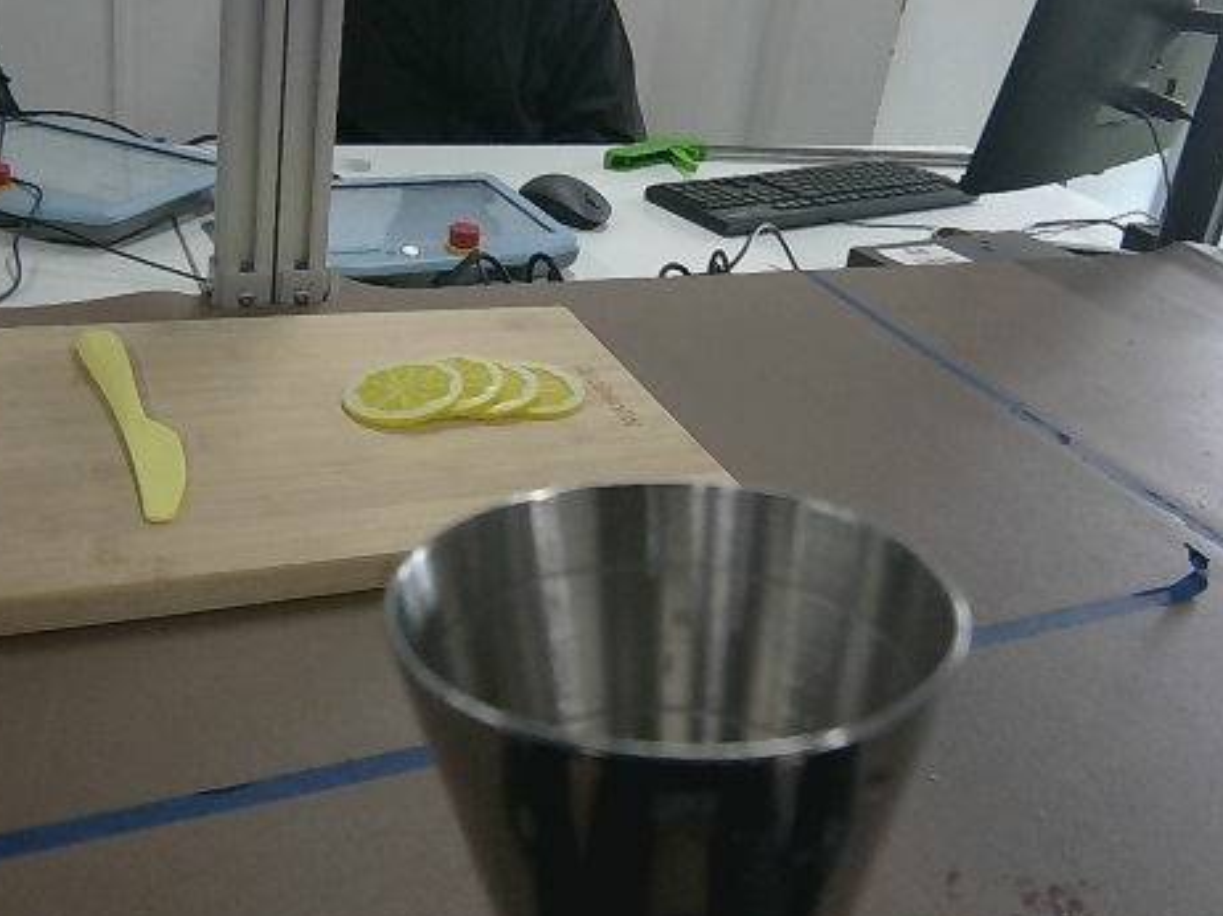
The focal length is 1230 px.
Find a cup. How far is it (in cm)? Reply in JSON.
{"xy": [673, 687], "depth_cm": 18.0}
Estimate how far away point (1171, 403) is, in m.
0.769
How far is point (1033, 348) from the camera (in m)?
0.832
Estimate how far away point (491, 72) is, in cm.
177.5
